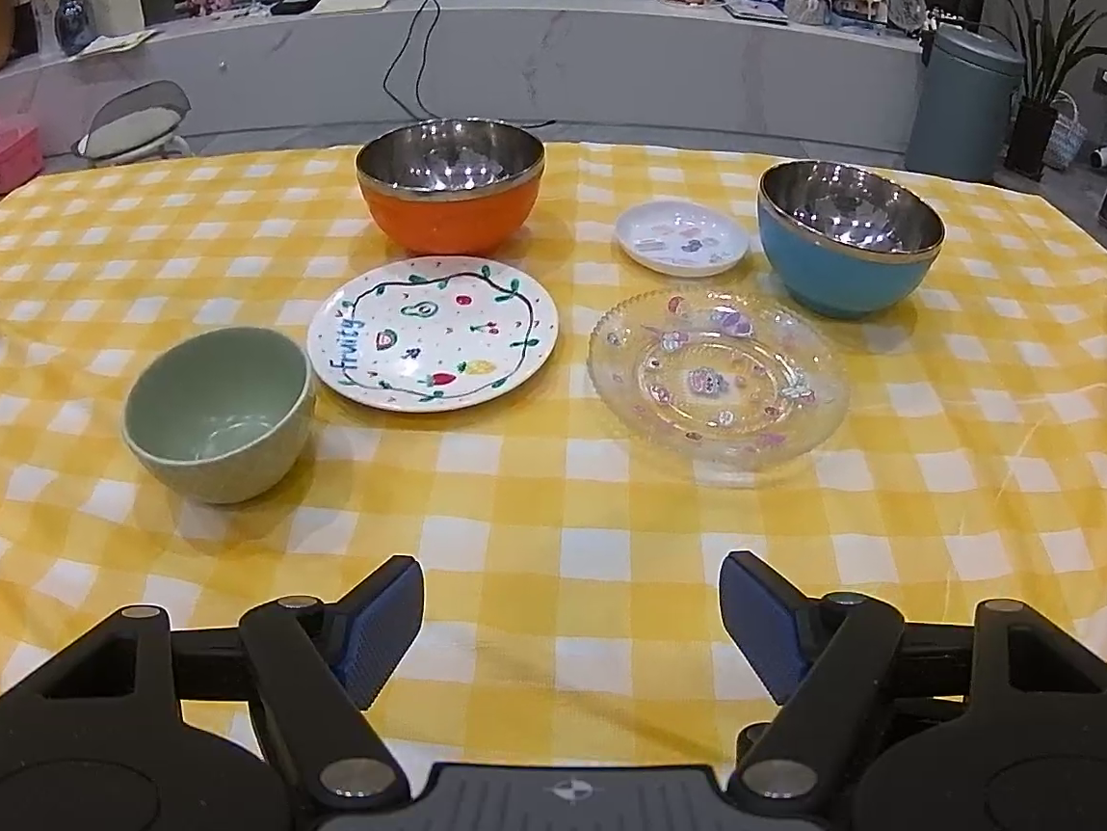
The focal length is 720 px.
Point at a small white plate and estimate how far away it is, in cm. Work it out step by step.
Location: (676, 238)
Opposite edges: (615, 230), (748, 245)
Size in pixels = √((748 - 615)² + (245 - 230)²) = 134 px
Physical size ≈ 9.6 cm
Distance = focal length × physical size / size in pixels = 720 × 9.6 / 134 = 51.6 cm
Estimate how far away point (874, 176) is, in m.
0.455
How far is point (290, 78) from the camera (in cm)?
160.5
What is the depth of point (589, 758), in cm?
24.0
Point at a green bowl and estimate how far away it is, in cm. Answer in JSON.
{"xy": [217, 416], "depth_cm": 33.9}
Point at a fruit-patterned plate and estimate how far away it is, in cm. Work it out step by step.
Location: (420, 334)
Opposite edges: (308, 334), (557, 334)
Size in pixels = 557 - 308 = 249 px
Physical size ≈ 14.5 cm
Distance = focal length × physical size / size in pixels = 720 × 14.5 / 249 = 41.9 cm
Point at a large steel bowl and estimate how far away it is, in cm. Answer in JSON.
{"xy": [827, 264], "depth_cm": 40.7}
